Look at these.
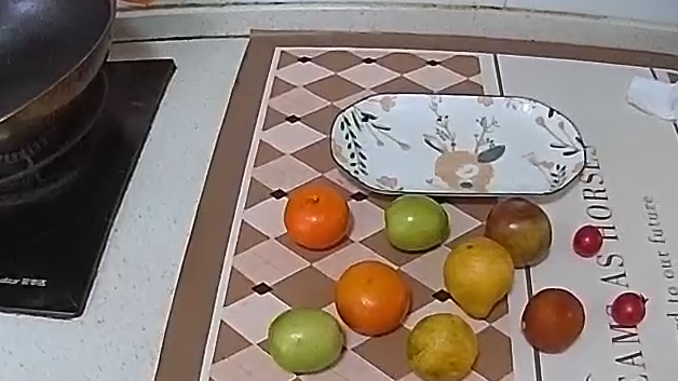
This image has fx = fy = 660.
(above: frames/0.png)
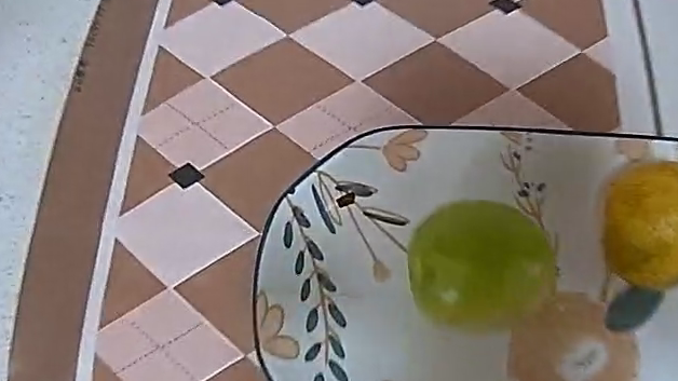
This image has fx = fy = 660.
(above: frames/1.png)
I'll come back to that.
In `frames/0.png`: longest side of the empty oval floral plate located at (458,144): 28 centimeters
